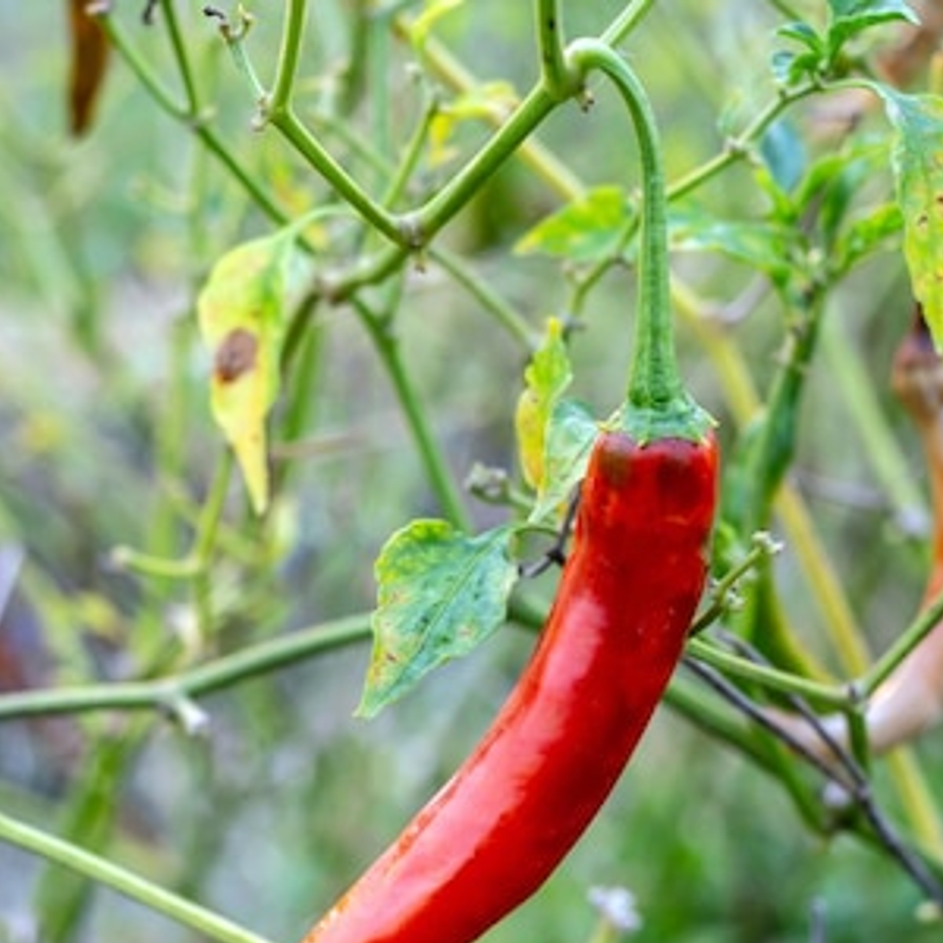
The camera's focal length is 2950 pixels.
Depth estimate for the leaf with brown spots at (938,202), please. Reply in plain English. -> The leaf with brown spots at (938,202) is at a depth of 360mm.
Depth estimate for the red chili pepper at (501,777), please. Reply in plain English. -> The red chili pepper at (501,777) is at a depth of 373mm.
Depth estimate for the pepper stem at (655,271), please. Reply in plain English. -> The pepper stem at (655,271) is at a depth of 350mm.
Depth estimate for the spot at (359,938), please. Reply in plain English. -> The spot at (359,938) is at a depth of 370mm.
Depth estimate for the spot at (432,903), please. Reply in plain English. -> The spot at (432,903) is at a depth of 371mm.
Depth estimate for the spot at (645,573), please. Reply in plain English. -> The spot at (645,573) is at a depth of 364mm.
